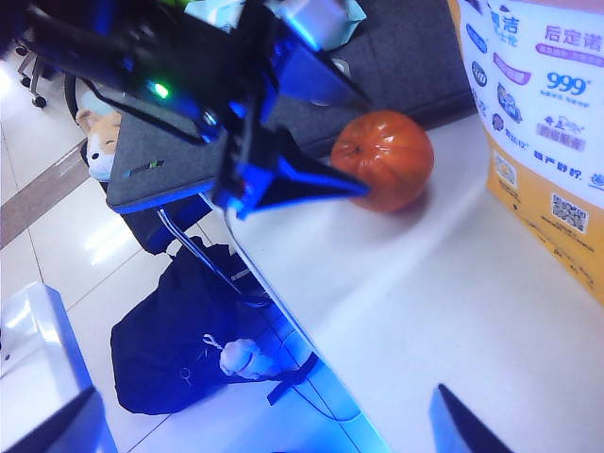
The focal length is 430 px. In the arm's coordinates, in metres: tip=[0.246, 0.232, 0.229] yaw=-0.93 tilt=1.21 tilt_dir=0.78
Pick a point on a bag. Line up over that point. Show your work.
Bag: pixel (548, 113)
Where the gripper would land: below the image
Gap right in the image ~ 0.092 m
Gap up in the image ~ 0.116 m
Image right, in the arm's axes = (cos(yaw), sin(yaw)) = (cos(-0.93), sin(-0.93)) = (0.598, -0.802)
Image up, in the arm's axes = (-sin(yaw), cos(yaw)) = (0.802, 0.598)
Move = gap right * image right + gap up * image up = 0.092 * (0.598, -0.802) + 0.116 * (0.802, 0.598) = (0.148, -0.004) m
Goal = tip + move = (0.246, 0.232) + (0.148, -0.004) = (0.394, 0.228) m
Distance to move = sqrt(0.148**2 + (-0.004)**2) = 0.148 m
Lined up already (within 0.02 m)? 0.148 >= 0.02, so no
